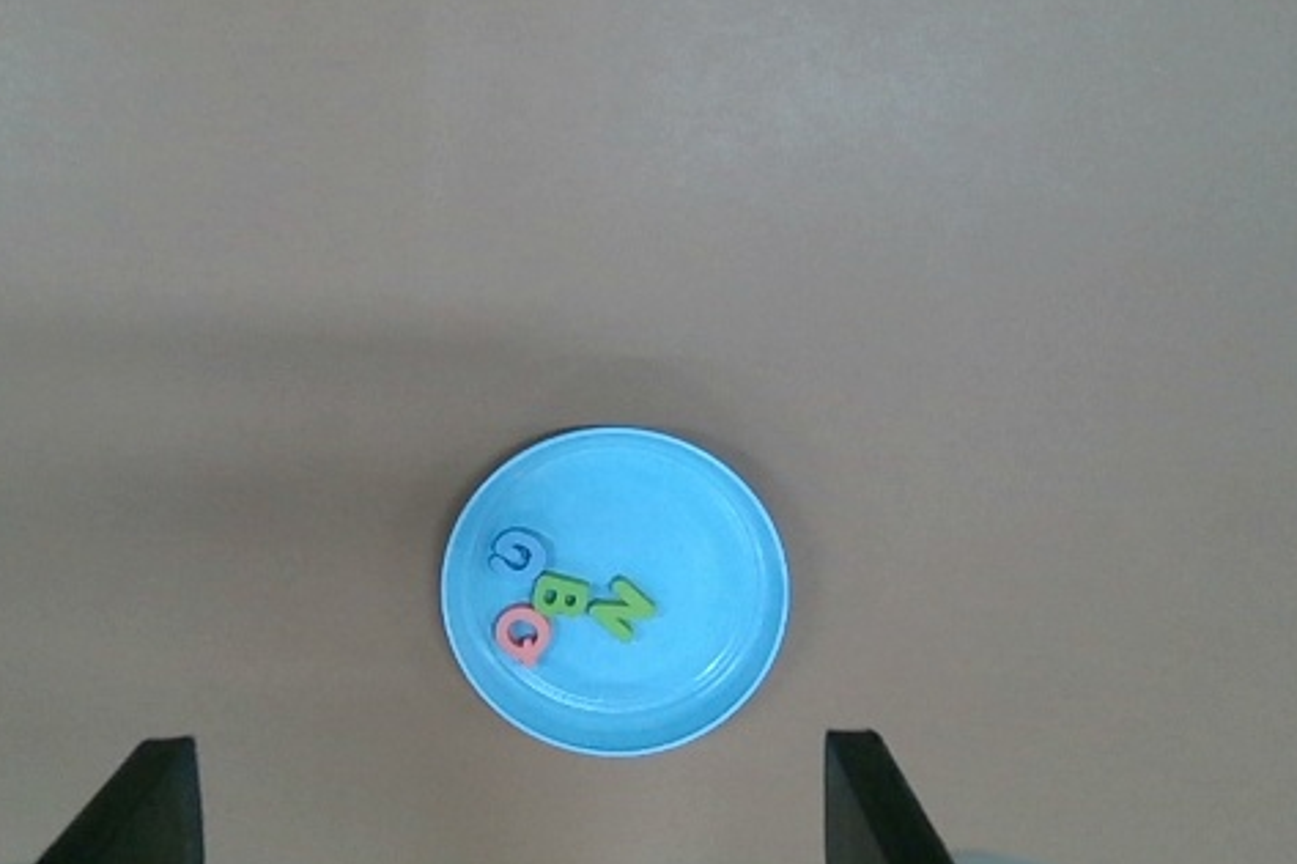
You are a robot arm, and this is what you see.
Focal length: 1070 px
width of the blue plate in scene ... 19.7 cm
